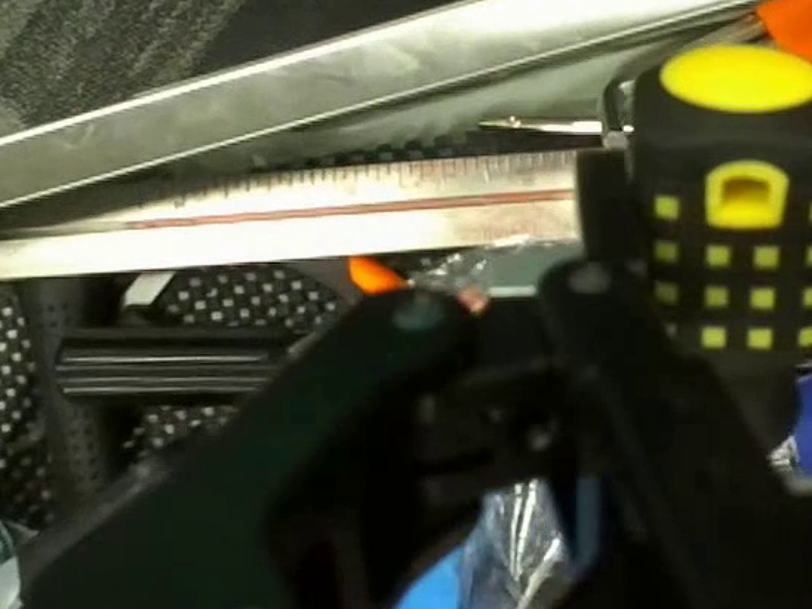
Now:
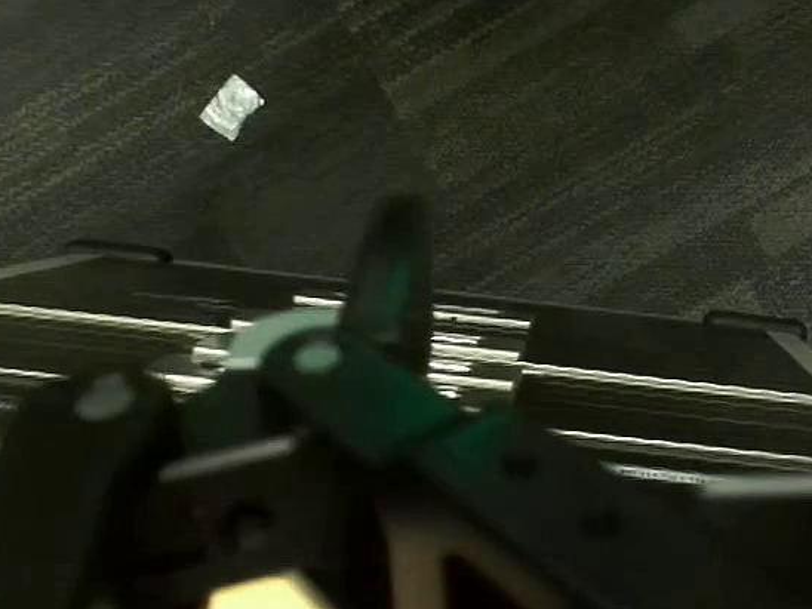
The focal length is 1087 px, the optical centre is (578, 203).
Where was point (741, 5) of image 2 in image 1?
out of view
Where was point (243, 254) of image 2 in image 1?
hidden
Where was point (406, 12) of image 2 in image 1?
hidden
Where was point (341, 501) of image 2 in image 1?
on the gripper
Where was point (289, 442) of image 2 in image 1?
on the gripper
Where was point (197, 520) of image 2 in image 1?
on the gripper
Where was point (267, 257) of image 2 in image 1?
hidden
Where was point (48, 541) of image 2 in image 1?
on the gripper
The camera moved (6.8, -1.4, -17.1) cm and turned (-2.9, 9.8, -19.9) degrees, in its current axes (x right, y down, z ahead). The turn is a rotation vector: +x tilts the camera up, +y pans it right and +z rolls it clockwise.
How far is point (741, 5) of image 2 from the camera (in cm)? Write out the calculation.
In image 1: out of view, so can't triangulate
Depth by eye: about 124.0 cm
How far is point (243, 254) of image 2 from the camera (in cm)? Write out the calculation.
In image 1: hidden, so can't triangulate
Depth by eye: about 127.3 cm
